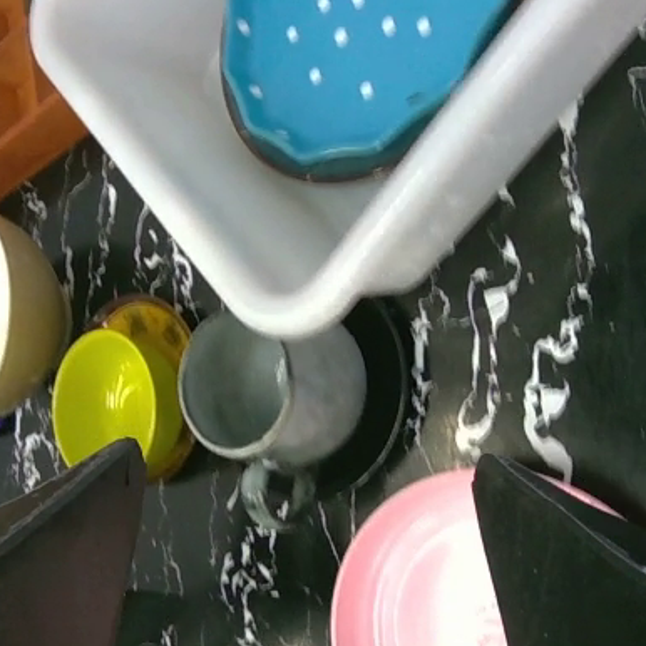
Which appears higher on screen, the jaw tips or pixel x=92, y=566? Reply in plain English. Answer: In the picture, the jaw tips appear higher than pixel x=92, y=566.
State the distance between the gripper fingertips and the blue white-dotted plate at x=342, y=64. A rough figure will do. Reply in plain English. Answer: The blue white-dotted plate is 0.32 meters away.
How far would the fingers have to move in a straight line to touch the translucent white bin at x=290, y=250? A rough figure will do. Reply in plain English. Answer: 0.23 meters away.
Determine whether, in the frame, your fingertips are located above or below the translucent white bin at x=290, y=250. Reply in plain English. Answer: In the frame, the fingertips are below the translucent white bin at x=290, y=250.
